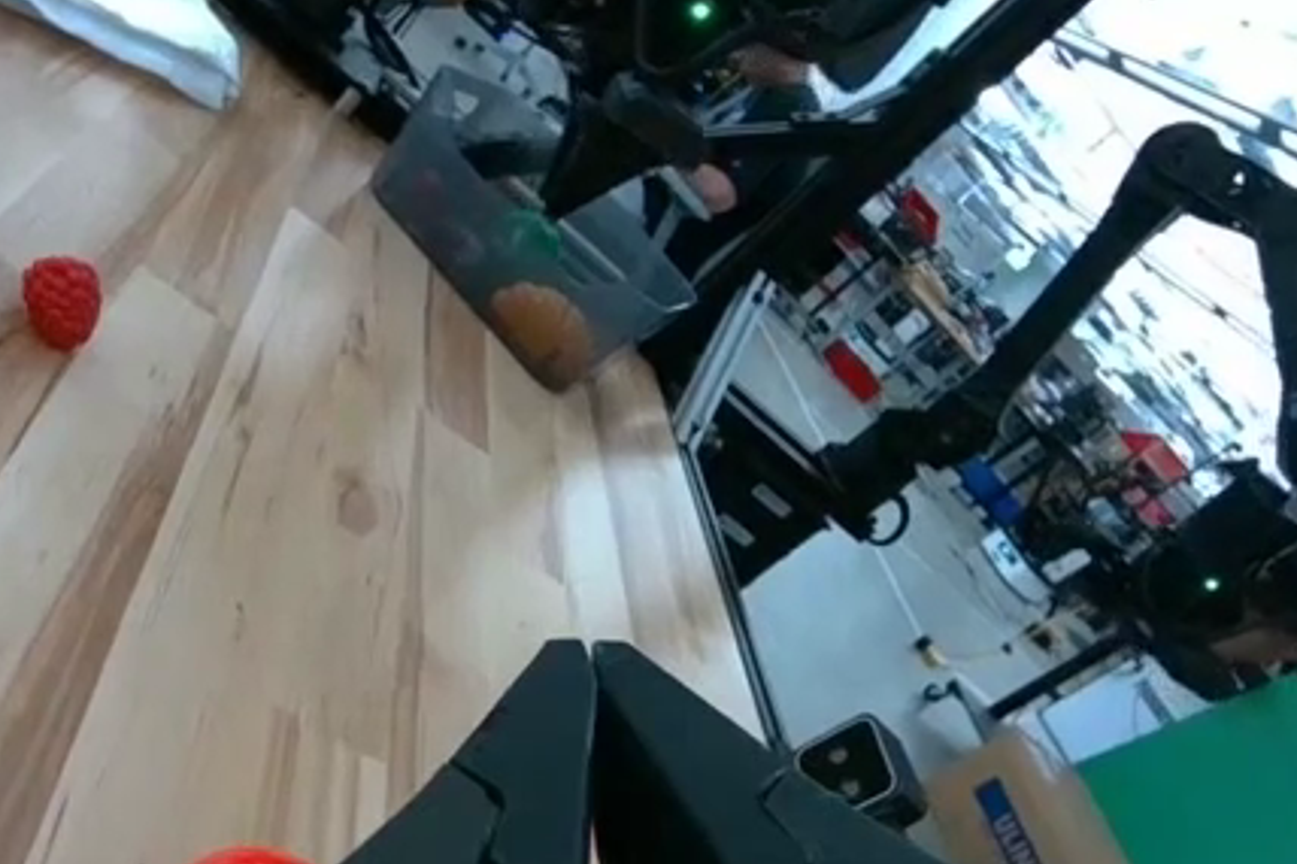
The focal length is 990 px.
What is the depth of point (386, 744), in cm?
30.1
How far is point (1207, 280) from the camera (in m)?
4.293
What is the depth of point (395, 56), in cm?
70.1
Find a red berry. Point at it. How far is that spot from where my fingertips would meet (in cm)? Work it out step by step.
Where the fingertips would meet: pixel (606, 692), depth ≈ 11.0 cm
Red berry: pixel (62, 280), depth ≈ 30.2 cm
Forward = object depth - fingertip depth = 30.2 - 11.0 = 19.2 cm
Right of the fingertips ≈ -15.0 cm
Down from the fingertips ≈ -9.3 cm
Total distance = sqrt(forward^2 + right^2 + down^2) = sqrt(19.2^2 + (-15.0)^2 + (-9.3)^2) = 26.1 cm
